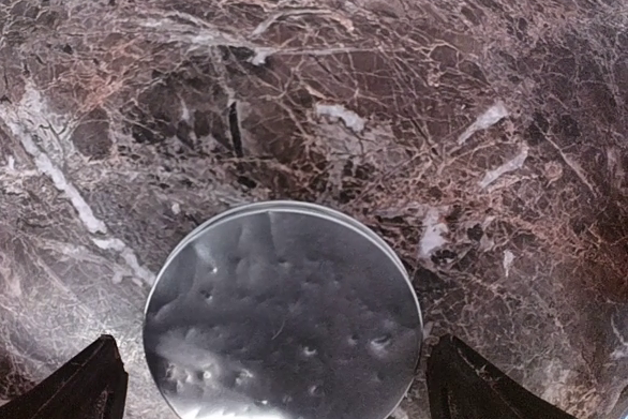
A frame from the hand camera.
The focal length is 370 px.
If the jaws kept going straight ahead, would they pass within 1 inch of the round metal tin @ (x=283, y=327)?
yes
